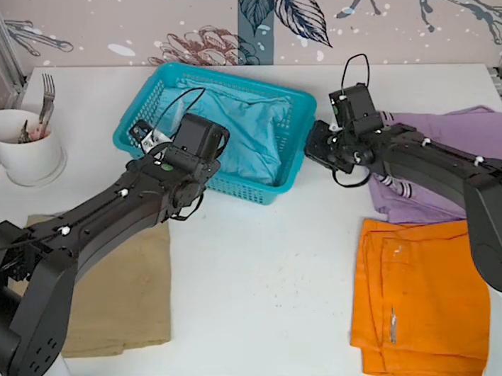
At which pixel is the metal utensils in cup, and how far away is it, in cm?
(40, 129), 102.0 cm
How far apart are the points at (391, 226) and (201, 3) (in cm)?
61.7
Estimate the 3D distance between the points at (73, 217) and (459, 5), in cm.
99.0
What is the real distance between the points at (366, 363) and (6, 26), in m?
1.010
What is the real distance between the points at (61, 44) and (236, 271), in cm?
68.2
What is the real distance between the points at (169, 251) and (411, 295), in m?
0.428
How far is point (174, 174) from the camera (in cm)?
66.7
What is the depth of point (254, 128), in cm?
103.4
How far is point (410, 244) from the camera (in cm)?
91.7
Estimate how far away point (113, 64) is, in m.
1.253
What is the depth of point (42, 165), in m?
0.994
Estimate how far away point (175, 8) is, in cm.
115.3
